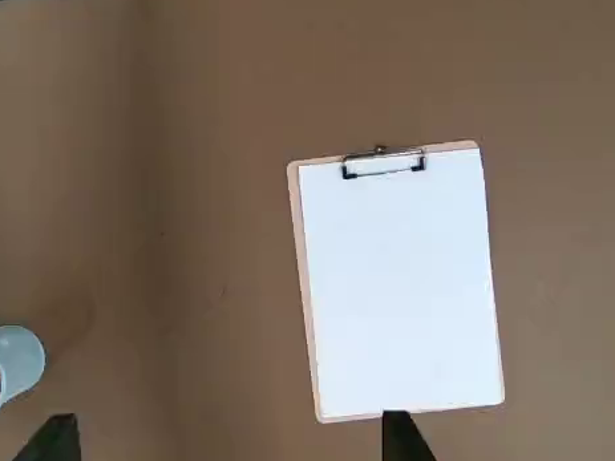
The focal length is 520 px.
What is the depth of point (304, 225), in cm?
60.3
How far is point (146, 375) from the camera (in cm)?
61.3
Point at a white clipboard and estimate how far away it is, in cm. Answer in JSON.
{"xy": [401, 292], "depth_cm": 60.1}
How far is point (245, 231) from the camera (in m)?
0.607
